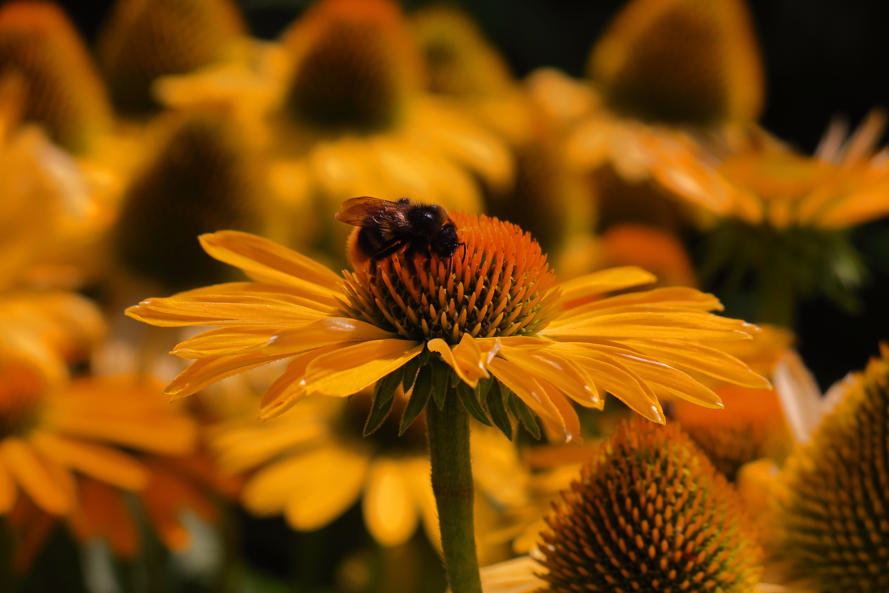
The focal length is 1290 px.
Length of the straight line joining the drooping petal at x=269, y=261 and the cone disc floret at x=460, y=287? 2.9 centimeters.
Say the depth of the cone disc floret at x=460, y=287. 18.2 centimeters.
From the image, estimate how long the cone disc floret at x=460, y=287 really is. 3.0 centimeters.
